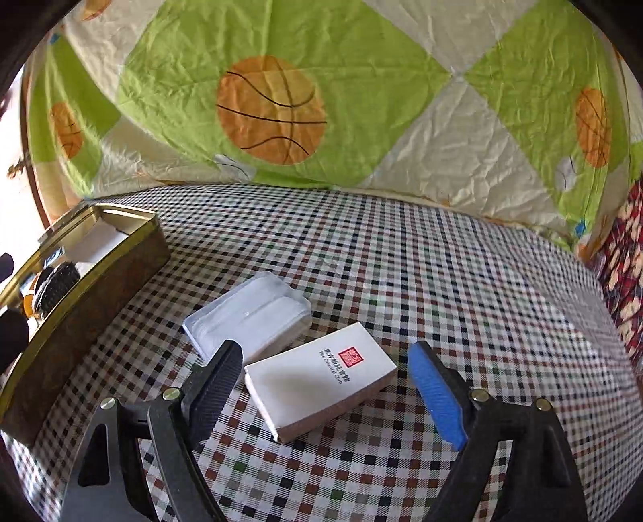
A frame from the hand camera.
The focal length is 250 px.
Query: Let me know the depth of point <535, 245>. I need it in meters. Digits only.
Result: 0.282
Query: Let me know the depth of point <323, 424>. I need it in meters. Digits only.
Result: 0.124
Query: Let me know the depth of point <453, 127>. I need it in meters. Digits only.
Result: 0.247
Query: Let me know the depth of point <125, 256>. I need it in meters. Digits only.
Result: 0.165
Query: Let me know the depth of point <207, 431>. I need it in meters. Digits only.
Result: 0.066
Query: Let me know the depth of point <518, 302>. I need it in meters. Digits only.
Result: 0.205
